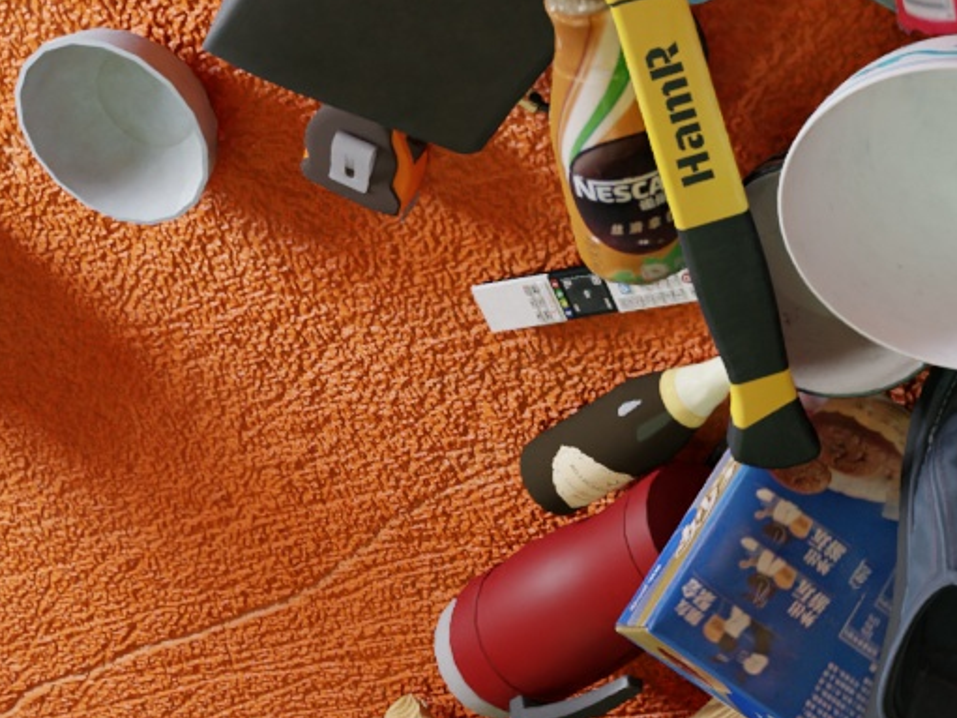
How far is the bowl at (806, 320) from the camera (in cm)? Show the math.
Edge pixels: (747, 180), (892, 388)
Real size parallel to the image plane: about 11.2 cm
Size in pixels = sqrt((892 - 747)^2 + (388 - 180)^2) = 254 px
Focal length: about 1720 px
Distance from the camera = focal length * real size / size in pixels = 1720 * 11.2 / 254 = 75.8 cm
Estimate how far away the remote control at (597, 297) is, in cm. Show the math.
Edge pixels: (479, 308), (689, 277)
Real size parallel to the image plane: about 10.5 cm
Size in pixels = sqrt((689 - 479)^2 + (308 - 277)^2) = 212 px
Distance from the camera = focal length * real size / size in pixels = 1720 * 10.5 / 212 = 85.2 cm
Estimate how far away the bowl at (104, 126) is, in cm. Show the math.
Edge pixels: (19, 126), (217, 126)
Real size parallel to the image plane: about 9.9 cm
Size in pixels = 217 - 19 = 198 px
Distance from the camera = focal length * real size / size in pixels = 1720 * 9.9 / 198 = 86.0 cm
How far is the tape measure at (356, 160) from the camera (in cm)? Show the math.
Edge pixels: (304, 141), (422, 183)
Real size parallel to the image plane: about 6.0 cm
Size in pixels = sqrt((422 - 304)^2 + (183 - 141)^2) = 125 px
Distance from the camera = focal length * real size / size in pixels = 1720 * 6.0 / 125 = 82.6 cm
